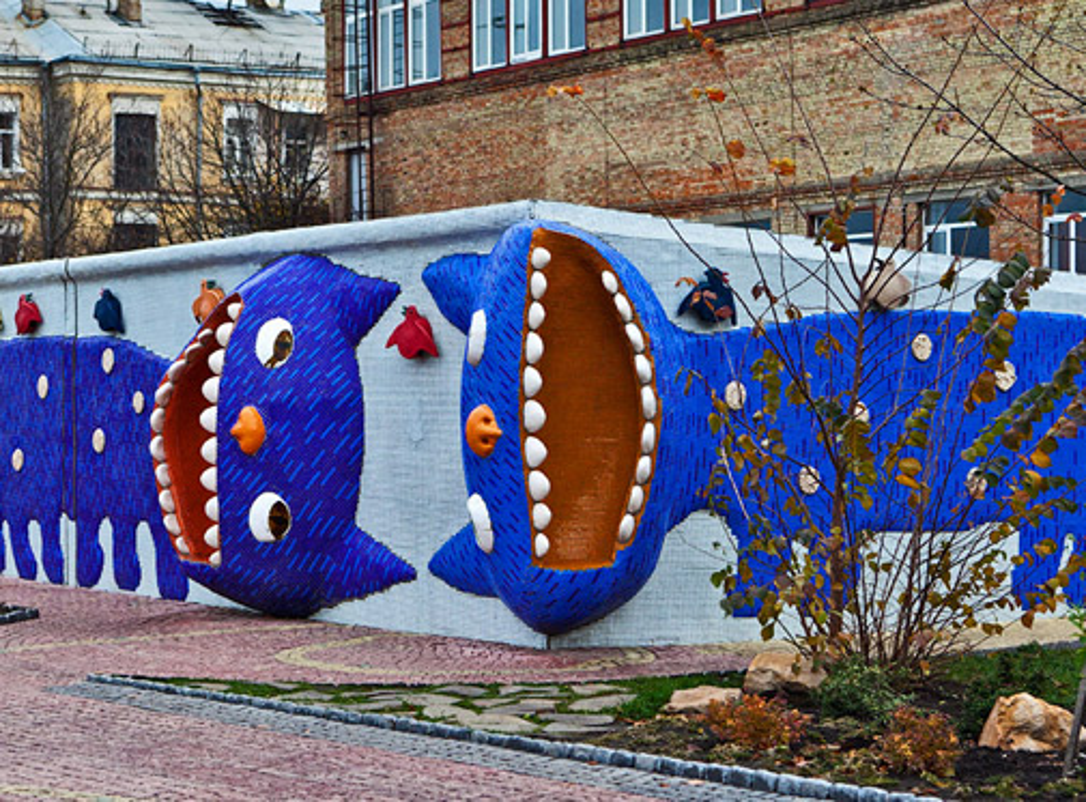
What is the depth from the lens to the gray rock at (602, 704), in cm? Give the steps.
Edge pixels: (569, 708), (635, 696)
Actual size across the line of sight ≈ 37.8 cm
Apparent size = √((635 - 569)² + (708 - 696)²) = 67 px
Focal length ≈ 1910 px
Distance = focal length × actual size / apparent size = 1910 × 37.8 / 67 = 1077.6 cm
